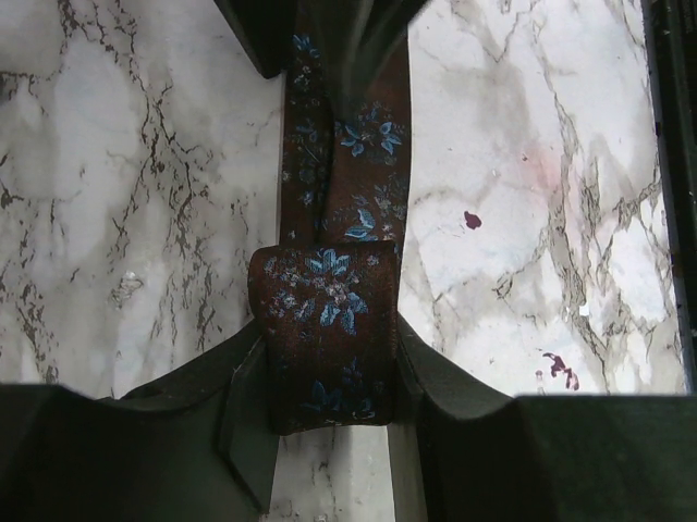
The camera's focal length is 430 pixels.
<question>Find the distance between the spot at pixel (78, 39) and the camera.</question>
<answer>0.142m</answer>
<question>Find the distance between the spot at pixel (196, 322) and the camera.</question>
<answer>0.142m</answer>
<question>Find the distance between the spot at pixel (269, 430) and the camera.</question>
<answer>0.113m</answer>
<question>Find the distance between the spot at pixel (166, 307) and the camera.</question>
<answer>0.139m</answer>
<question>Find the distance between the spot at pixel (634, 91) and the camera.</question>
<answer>0.256m</answer>
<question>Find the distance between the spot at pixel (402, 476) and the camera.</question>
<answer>0.086m</answer>
